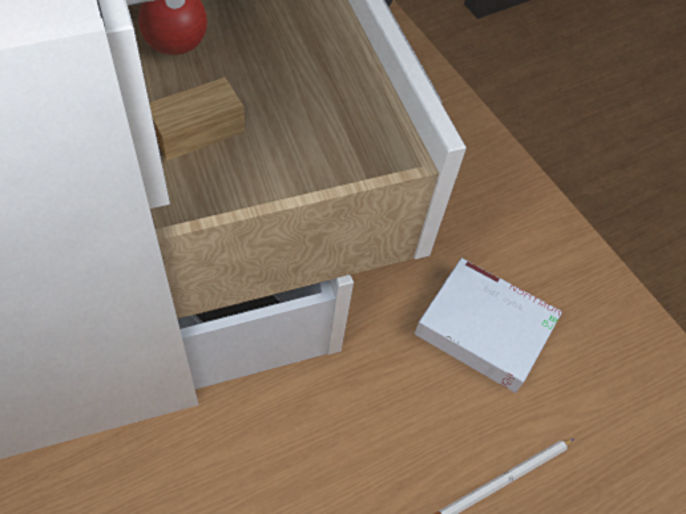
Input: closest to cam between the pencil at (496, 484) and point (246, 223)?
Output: Point (246, 223), it seems.
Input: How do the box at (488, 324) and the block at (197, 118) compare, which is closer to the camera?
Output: The nearer one is the block.
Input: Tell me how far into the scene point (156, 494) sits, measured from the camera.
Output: Close to 22.7 in.
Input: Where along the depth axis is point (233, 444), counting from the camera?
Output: 23.8 in from the camera.
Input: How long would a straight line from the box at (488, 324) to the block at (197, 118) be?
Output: I'd say 12.3 in.
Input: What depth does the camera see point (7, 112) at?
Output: 11.5 in from the camera.
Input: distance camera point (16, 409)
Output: About 20.3 in from the camera.
